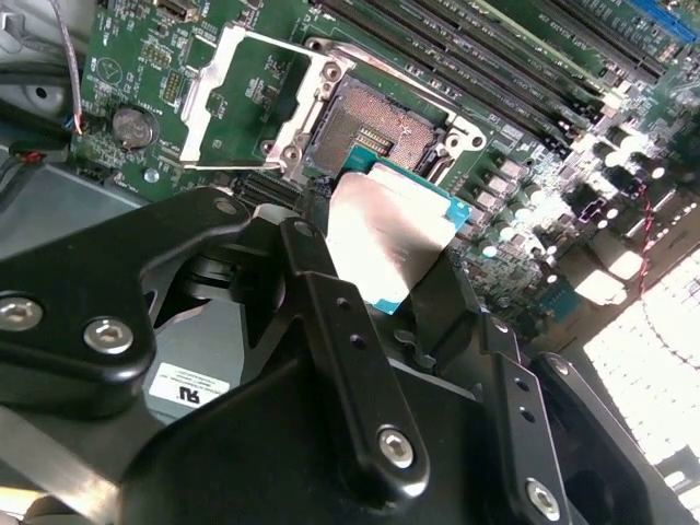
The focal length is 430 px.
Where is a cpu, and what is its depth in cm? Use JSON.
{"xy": [385, 228], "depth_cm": 14.4}
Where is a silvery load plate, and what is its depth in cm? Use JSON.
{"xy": [231, 96], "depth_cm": 21.7}
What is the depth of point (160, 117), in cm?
22.4
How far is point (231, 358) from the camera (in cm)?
19.9
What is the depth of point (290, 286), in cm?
9.5
